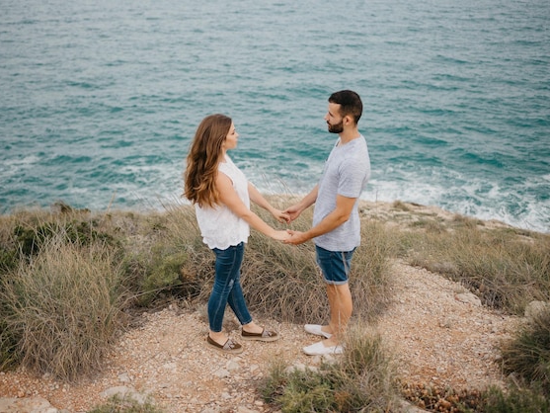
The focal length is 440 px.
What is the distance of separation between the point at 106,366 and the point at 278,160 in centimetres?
1772

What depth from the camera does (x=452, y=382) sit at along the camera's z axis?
13.1 feet

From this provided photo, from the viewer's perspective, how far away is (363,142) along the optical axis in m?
3.87

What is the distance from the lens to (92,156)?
2222 cm

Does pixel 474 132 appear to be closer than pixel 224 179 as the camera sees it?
No

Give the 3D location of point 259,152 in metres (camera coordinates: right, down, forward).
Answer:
(-0.82, -2.79, 22.58)

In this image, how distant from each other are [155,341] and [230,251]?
1.54m

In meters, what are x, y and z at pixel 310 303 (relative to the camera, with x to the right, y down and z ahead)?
(0.42, 1.15, 5.17)

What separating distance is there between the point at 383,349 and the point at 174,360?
214 cm

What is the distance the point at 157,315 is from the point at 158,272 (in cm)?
53

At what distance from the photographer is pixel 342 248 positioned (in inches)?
162

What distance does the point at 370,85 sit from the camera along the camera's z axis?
3141 cm

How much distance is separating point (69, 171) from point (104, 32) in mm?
33938

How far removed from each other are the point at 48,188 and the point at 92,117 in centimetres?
894

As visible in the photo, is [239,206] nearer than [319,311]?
Yes

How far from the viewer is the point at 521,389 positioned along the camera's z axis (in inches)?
132

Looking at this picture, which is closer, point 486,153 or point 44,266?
point 44,266

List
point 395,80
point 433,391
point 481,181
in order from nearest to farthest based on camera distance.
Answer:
point 433,391
point 481,181
point 395,80

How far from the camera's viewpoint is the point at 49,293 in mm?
4509

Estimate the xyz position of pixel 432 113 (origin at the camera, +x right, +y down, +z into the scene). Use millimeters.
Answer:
(9729, -5782, 26996)

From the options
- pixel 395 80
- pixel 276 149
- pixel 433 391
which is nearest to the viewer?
pixel 433 391

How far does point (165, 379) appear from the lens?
425 centimetres

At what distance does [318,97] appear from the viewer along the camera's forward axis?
100ft
